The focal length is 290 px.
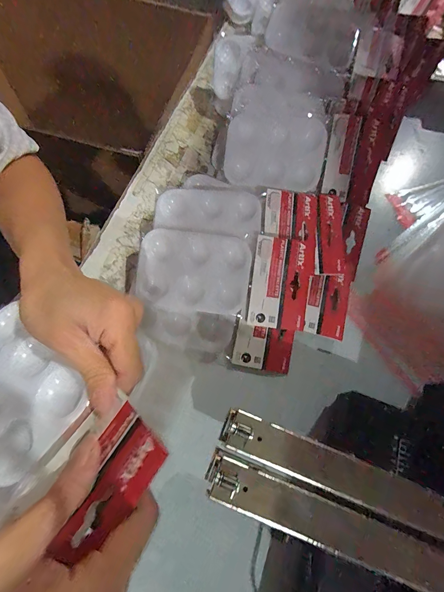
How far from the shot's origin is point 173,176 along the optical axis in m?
0.422

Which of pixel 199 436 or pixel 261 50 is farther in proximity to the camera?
pixel 261 50

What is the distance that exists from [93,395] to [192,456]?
150 millimetres

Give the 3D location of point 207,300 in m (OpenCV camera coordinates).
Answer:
(-0.016, 0.005, 0.328)

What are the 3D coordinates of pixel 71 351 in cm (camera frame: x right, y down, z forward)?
(-9.4, 3.5, 18.2)

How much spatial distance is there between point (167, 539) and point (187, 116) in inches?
21.85

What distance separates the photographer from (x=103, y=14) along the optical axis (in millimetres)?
522

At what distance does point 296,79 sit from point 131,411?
457 millimetres

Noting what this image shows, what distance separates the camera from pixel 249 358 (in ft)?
1.056

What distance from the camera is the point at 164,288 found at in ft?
1.078

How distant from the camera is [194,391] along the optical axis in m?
0.314

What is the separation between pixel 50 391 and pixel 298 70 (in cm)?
48.1

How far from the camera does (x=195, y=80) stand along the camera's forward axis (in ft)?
1.612

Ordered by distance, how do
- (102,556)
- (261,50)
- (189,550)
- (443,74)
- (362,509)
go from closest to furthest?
(102,556) < (362,509) < (189,550) < (261,50) < (443,74)

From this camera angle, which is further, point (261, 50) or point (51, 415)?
point (261, 50)

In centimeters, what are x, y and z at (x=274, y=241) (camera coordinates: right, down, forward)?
(5.8, -6.0, 32.1)

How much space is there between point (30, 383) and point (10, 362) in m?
0.027

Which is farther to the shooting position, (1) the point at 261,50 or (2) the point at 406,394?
(1) the point at 261,50

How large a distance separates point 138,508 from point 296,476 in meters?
0.102

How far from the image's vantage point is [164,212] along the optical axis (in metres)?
0.338

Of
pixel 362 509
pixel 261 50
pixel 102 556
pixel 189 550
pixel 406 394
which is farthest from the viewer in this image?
pixel 261 50

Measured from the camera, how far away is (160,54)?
53.9 centimetres

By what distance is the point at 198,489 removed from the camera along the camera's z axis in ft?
0.900
